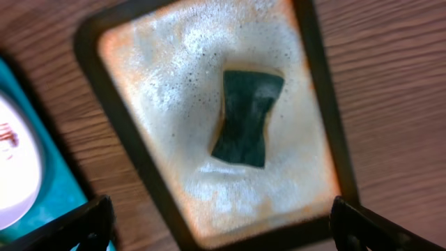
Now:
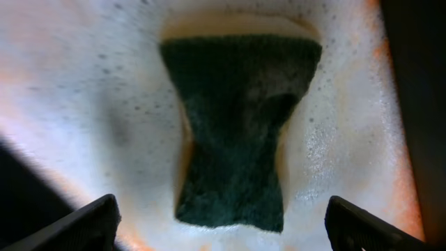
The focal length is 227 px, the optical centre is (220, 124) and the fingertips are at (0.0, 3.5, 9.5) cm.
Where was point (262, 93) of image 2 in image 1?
[261, 95]
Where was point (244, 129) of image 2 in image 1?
[252, 110]
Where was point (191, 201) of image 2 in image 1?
[222, 146]
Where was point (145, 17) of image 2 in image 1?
[214, 60]
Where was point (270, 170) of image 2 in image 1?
[261, 134]
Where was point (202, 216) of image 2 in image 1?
[226, 155]
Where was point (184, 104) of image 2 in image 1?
[225, 99]
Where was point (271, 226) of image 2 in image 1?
[258, 164]
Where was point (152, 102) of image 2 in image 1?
[208, 97]
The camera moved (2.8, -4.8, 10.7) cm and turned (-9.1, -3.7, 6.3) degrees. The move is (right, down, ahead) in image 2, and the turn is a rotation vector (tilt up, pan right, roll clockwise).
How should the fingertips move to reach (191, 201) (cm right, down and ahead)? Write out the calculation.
In image 1: (222, 146)
Lens distortion: small
Without the rotation = (222, 146) rotated by (9.1, 3.7, -6.3) degrees = (237, 109)
Shift in y = 109 - 201 = -92 px
Pixels from centre = 109 - 124 = -15 px
Depth = (focal length · move down - pixels from centre · move ahead) / shift = (227 · (-4.8) - (-15) · 10.7) / (-92) = (-1089.6 - (-160.5)) / (-92) = -929.1 / (-92) = 10.1 cm
Right of the camera = (x - centre x) · depth / focal length = (191 - 220) · 10.1 / 227 = -1.3 cm
Down from the camera = (y - centre y) · depth / focal length = (201 - 124) · 10.1 / 227 = 3.4 cm
Offset = (right, down, depth) - fingertips = (-1.3, 3.4, 10.1) - (0.0, 3.5, 9.5) = (-1.3, -0.1, 0.6) cm
Is that point where the fingertips would close? maybe
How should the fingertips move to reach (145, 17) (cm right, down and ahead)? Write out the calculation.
In image 1: (214, 60)
Lens distortion: small
Without the rotation = (214, 60) rotated by (9.1, 3.7, -6.3) degrees = (219, 19)
Shift in x = 219 - 145 = 74 px
Pixels from centre = 219 - 220 = -1 px
Depth = (focal length · move right - pixels from centre · move ahead) / shift = (227 · 2.8 - (-1) · 10.7) / 74 = (635.6 - (-10.7)) / 74 = 646.3 / 74 = 8.7 cm
Right of the camera = (x - centre x) · depth / focal length = (145 - 220) · 8.7 / 227 = -2.9 cm
Down from the camera = (y - centre y) · depth / focal length = (17 - 124) · 8.7 / 227 = -4.1 cm
Offset = (right, down, depth) - fingertips = (-2.9, -4.1, 8.7) - (0.0, 3.5, 9.5) = (-2.9, -7.6, -0.8) cm
Is that point where the fingertips would close? no
